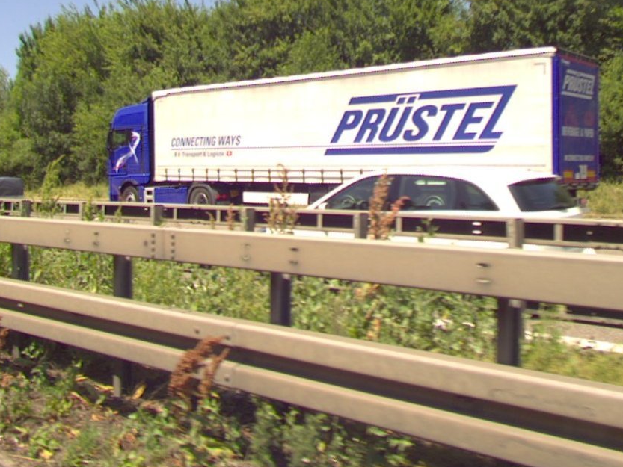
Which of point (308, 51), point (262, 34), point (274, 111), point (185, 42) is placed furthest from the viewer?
point (185, 42)

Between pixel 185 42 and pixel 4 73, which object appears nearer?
pixel 185 42

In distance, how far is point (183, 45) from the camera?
41.3 metres

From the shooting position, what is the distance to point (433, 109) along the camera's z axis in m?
17.7

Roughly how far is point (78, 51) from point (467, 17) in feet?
88.8

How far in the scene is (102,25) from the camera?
158 feet

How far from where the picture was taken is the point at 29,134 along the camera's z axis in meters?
45.3

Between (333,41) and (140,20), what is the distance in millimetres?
14510

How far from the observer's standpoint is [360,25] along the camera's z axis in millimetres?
32996

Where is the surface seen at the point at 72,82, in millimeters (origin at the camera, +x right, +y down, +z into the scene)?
(-16833, -10250, 51135)

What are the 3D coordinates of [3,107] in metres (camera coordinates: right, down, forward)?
(-23.50, -9.35, 55.52)

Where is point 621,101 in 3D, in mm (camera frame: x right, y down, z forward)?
(6212, -2593, 14955)

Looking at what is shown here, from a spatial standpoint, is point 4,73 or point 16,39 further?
point 4,73

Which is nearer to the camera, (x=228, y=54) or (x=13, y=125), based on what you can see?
(x=228, y=54)

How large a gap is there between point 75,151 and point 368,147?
29.7 metres

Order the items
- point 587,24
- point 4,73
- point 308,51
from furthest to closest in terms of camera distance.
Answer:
1. point 4,73
2. point 308,51
3. point 587,24

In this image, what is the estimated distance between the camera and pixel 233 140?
72.3 ft

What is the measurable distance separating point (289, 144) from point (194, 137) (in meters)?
3.95

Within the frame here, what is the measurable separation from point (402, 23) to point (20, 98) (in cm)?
2684

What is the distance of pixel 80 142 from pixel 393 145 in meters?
30.4

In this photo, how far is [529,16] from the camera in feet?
86.7

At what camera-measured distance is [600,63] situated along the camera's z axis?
15.2m

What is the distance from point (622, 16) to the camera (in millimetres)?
25097
